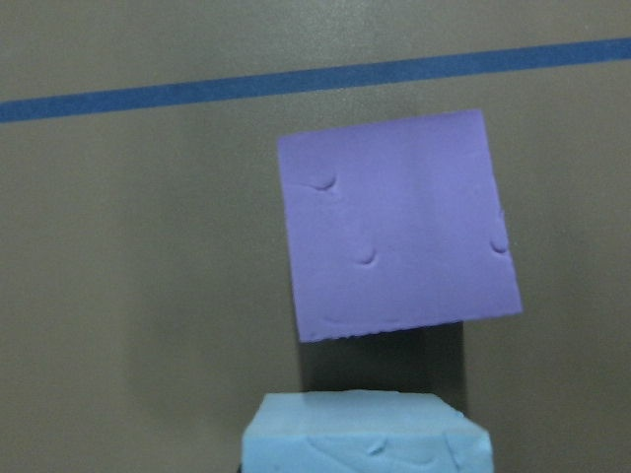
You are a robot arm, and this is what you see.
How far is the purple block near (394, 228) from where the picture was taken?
127mm
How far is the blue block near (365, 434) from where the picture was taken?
119mm
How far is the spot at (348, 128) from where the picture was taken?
133mm
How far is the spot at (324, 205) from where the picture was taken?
129mm
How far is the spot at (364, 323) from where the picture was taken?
123mm
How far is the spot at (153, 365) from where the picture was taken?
185mm
